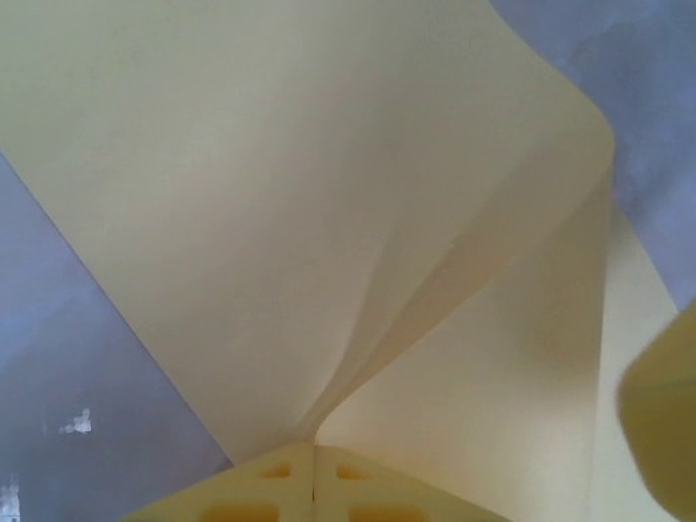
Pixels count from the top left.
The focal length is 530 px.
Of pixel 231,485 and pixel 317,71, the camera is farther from pixel 317,71.
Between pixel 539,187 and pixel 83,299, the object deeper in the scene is pixel 539,187.
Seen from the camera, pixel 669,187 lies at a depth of 0.12 metres.
